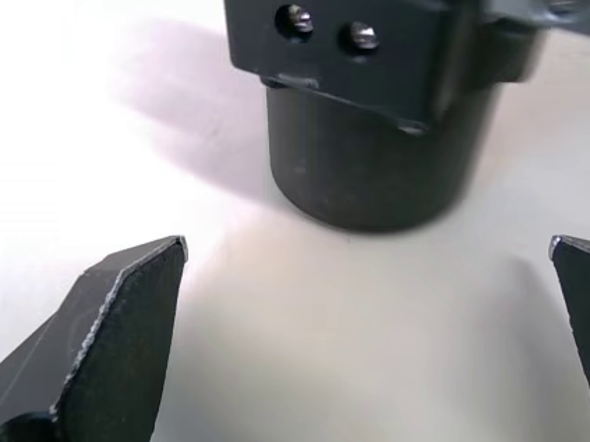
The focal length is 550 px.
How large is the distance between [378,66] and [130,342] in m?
0.05

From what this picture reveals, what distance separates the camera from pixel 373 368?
10.2 centimetres

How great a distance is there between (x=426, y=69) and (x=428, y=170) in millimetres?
38

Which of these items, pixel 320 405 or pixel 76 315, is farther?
pixel 320 405

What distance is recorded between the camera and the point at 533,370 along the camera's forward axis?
99mm

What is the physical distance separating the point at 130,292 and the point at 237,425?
0.114 feet

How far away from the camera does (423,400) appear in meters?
0.10

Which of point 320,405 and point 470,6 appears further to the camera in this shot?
point 320,405

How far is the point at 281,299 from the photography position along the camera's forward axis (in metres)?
0.11

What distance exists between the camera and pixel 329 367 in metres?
0.10

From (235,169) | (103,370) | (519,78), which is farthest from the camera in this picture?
(235,169)

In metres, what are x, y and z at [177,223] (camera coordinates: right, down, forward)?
(-0.027, 0.001, 0.127)

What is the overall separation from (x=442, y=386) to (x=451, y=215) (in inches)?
1.66

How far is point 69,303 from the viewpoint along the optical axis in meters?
0.07

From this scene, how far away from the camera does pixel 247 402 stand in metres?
0.10

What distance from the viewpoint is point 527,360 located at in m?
0.10

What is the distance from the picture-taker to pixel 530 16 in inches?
2.84

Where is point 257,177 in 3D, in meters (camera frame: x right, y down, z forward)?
(-0.009, -0.011, 0.136)

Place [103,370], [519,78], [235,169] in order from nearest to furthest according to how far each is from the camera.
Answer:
1. [103,370]
2. [519,78]
3. [235,169]

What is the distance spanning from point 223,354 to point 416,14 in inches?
2.71

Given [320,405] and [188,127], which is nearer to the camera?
[320,405]

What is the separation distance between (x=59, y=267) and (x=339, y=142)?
2.61 inches

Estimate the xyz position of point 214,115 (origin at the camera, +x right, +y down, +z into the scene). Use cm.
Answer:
(-2.2, -2.9, 15.2)
